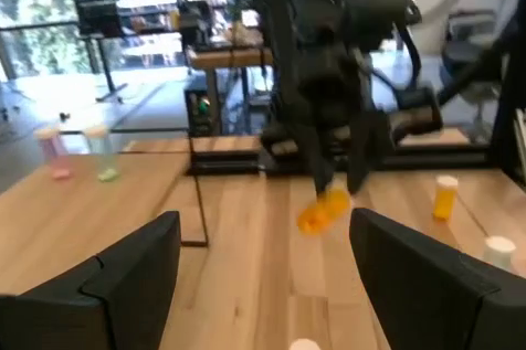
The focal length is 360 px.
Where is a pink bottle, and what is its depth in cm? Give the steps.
Pixel: (46, 136)
Edges: (45, 128), (65, 178)
Size in pixels = √((65 − 45)² + (178 − 128)²) = 54 px
Real size ≈ 6.8 cm
Depth = focal length × real size / size in pixels = 360 × 6.8 / 54 = 45.3 cm
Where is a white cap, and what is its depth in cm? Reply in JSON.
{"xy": [446, 181], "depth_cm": 50.0}
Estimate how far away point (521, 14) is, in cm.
51.8
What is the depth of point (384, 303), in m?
0.087
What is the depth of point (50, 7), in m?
4.456
